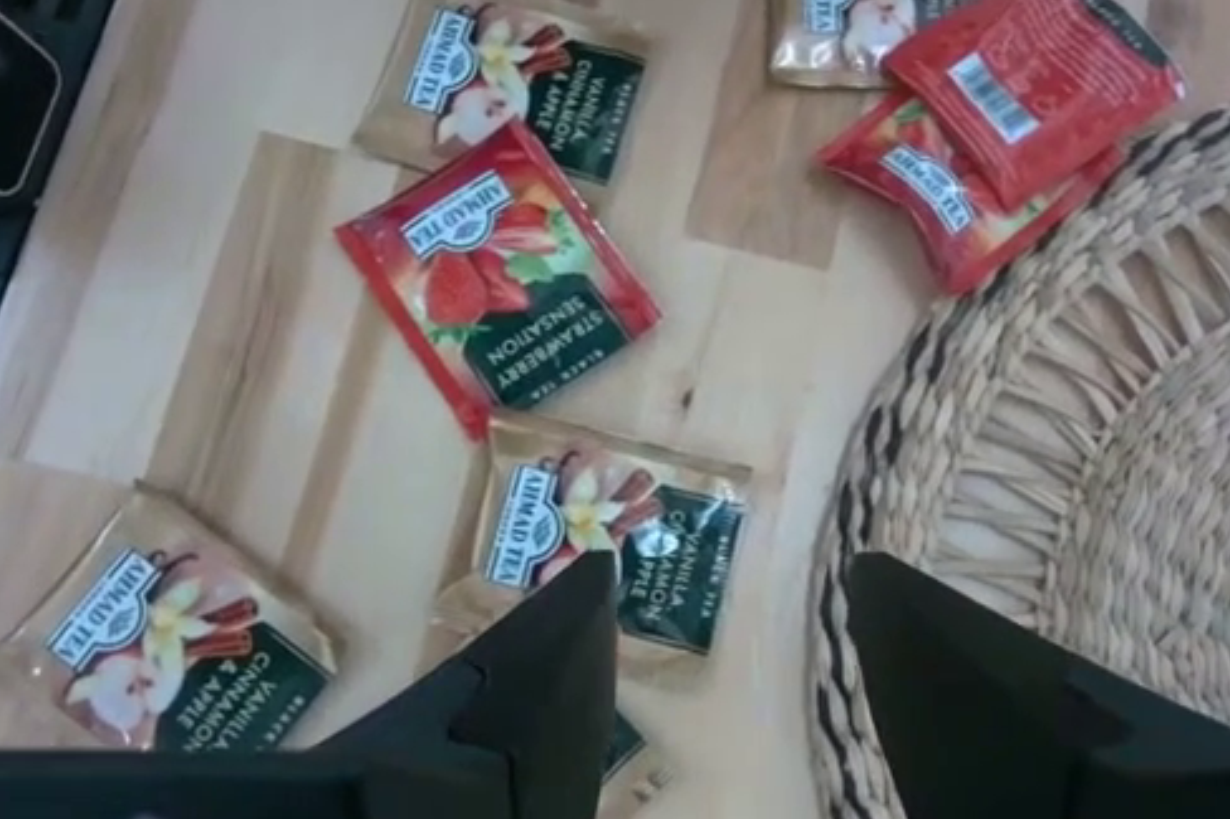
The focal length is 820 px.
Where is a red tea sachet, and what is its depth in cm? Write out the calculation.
Position in the image: (507, 286)
Endpoints: (433, 175), (569, 381)
Apparent size = sqrt((569 - 433)^2 + (381 - 175)^2) = 247 px
Actual size: about 7.2 cm
Depth = focal length * actual size / apparent size = 820 * 7.2 / 247 = 23.9 cm
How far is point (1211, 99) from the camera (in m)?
0.266
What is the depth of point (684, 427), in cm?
23.7
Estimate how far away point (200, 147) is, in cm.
23.9
